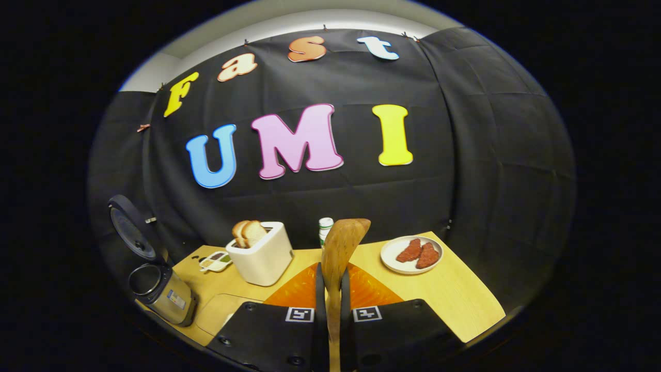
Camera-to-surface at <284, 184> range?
69.0 cm
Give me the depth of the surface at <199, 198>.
68.9 cm
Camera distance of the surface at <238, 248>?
38.1 cm
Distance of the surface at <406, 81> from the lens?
60.5 cm
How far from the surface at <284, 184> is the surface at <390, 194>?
46.3 cm
